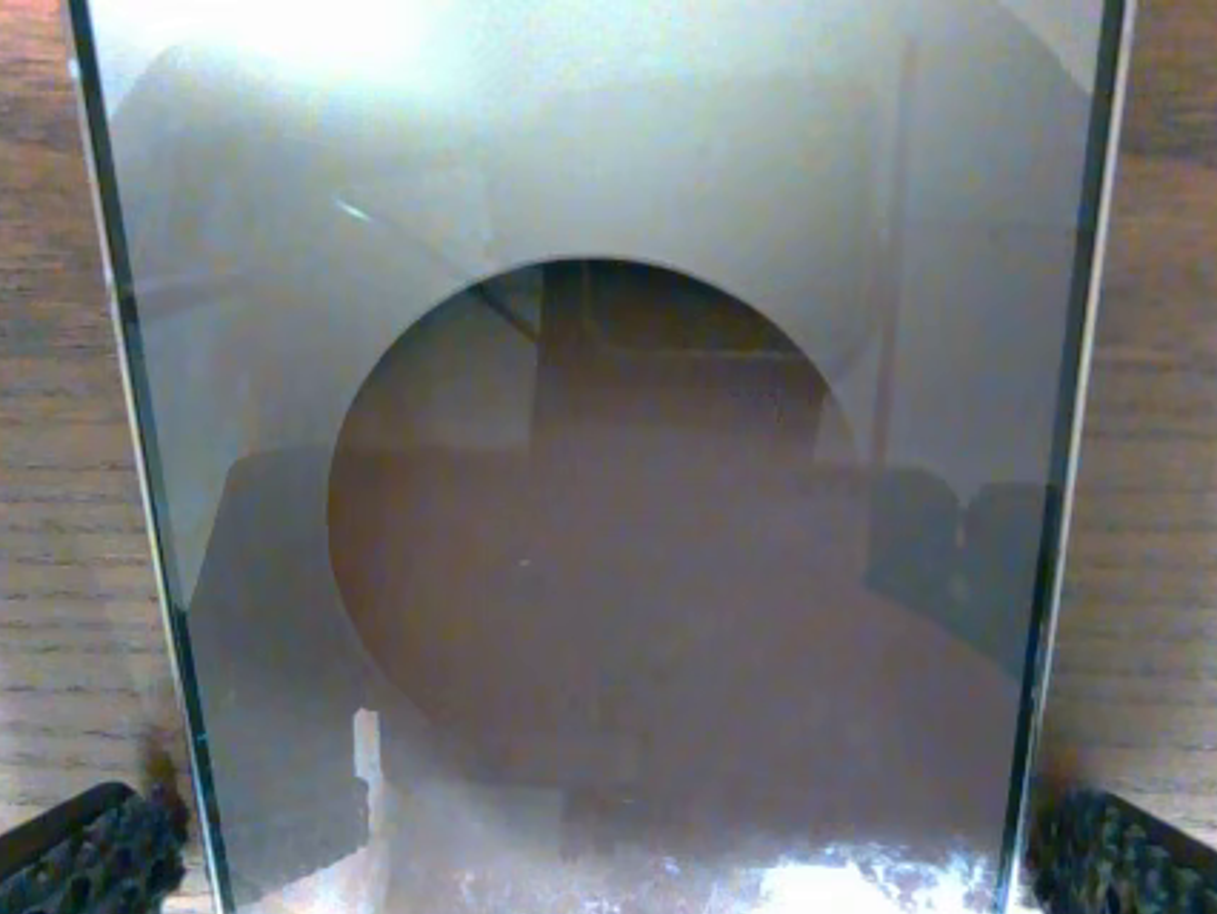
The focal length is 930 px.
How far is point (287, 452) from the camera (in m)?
0.08
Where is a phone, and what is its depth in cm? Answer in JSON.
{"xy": [607, 275], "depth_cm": 7.9}
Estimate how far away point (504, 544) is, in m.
0.09
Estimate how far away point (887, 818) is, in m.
0.09
